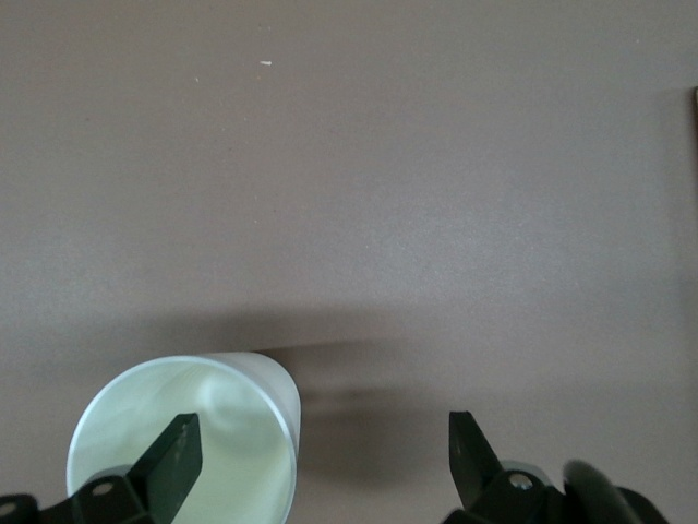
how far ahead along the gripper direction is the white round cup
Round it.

5cm

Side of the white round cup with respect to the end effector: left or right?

left

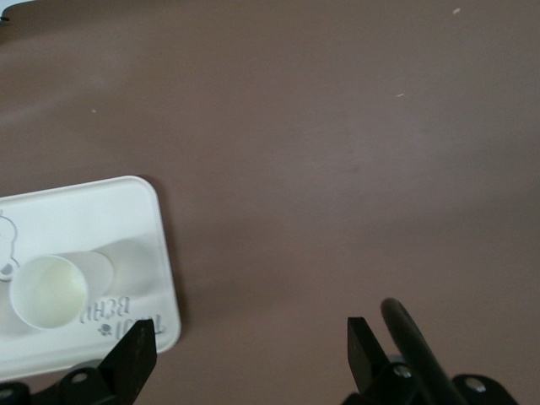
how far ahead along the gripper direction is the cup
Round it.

21cm

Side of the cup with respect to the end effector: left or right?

left

